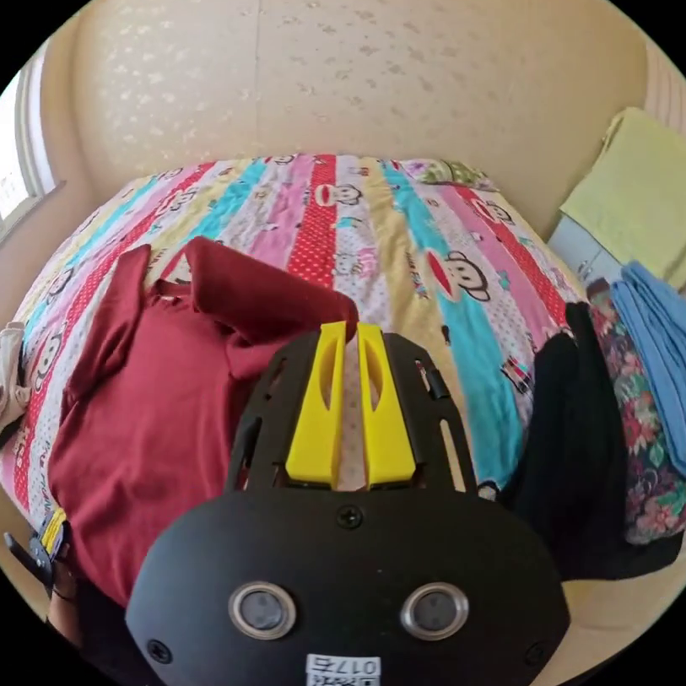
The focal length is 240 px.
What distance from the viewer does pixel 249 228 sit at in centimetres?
60.1

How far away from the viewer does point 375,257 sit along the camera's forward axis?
0.52 m

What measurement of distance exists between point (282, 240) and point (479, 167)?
128.9cm

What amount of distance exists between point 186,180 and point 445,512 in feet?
4.57

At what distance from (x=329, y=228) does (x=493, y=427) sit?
1.976ft

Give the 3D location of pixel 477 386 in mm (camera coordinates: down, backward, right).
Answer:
(75, -364, 230)

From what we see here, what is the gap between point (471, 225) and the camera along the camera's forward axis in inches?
26.74

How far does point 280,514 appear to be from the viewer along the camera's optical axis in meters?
0.05

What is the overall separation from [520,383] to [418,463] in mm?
434

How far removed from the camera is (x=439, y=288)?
1.592ft

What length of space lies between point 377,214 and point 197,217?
1.933 ft

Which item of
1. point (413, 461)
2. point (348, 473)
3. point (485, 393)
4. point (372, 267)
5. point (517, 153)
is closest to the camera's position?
point (413, 461)

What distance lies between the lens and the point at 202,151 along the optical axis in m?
0.92

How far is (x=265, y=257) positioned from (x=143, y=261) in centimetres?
33.3

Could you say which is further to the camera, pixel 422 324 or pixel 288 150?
pixel 288 150

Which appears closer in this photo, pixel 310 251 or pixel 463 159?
pixel 310 251

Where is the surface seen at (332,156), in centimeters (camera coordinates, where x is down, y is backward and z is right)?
(-95.7, -99.2, -6.3)

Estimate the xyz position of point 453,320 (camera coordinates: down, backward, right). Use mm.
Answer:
(-45, -439, 220)

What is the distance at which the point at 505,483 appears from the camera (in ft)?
0.90

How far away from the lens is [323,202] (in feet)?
2.29

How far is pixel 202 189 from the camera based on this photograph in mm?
753

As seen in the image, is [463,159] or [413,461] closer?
[413,461]

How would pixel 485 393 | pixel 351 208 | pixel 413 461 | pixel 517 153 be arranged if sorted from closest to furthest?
pixel 413 461
pixel 485 393
pixel 351 208
pixel 517 153
